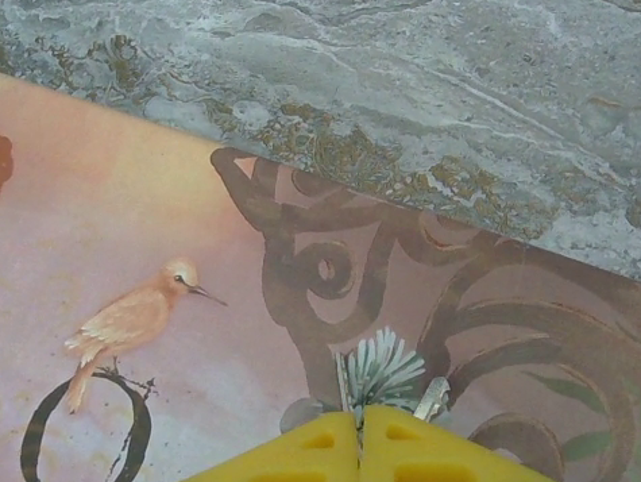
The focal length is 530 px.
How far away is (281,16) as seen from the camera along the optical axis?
0.787 ft

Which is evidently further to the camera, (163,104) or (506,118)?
(163,104)

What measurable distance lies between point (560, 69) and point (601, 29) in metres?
0.03

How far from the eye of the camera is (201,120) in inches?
9.00

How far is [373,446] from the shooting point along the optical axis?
0.251 feet

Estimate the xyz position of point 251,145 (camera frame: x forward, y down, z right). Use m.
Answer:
(0.221, -0.040, -0.028)

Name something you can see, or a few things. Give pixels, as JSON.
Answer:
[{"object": "printed cover", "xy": [188, 317]}]

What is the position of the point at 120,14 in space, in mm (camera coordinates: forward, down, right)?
(253, -107, -94)

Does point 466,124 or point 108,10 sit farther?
point 108,10

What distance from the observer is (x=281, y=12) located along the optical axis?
24.1 centimetres

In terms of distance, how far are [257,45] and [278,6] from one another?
0.02 metres

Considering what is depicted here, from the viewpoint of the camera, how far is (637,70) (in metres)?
0.21

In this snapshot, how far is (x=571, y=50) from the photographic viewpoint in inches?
8.43

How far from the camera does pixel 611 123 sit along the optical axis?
0.661 feet

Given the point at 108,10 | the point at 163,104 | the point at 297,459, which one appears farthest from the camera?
the point at 108,10

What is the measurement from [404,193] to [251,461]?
0.475 feet

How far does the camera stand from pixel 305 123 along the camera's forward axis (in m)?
0.22

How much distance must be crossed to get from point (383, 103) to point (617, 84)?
96 millimetres
